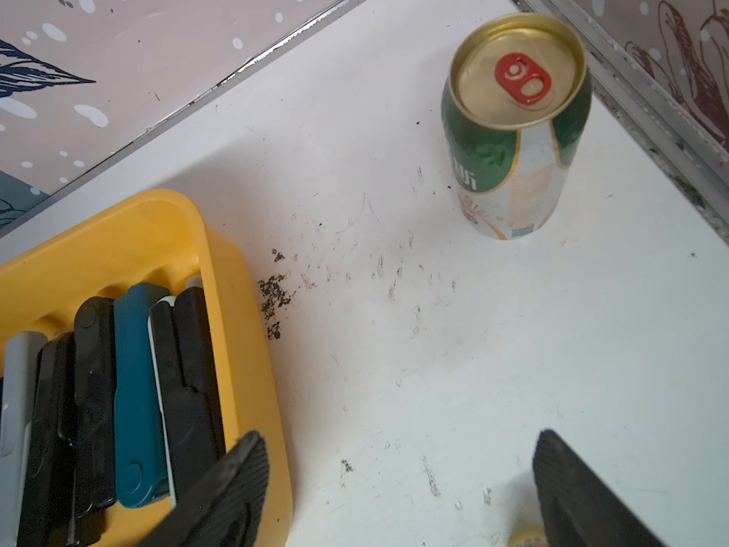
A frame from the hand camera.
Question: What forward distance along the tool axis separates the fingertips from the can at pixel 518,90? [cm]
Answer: about 9.1 cm

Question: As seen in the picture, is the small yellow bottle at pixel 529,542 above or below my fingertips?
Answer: below

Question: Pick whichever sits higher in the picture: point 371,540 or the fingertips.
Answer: the fingertips

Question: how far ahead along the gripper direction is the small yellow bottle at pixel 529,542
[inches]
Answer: about 1.3 in

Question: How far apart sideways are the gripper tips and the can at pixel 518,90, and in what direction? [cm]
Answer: 4.6 cm to the right

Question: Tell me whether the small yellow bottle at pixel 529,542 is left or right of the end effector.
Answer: right

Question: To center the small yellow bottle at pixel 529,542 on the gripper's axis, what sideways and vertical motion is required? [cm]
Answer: 6.3 cm to the right; 11.4 cm down

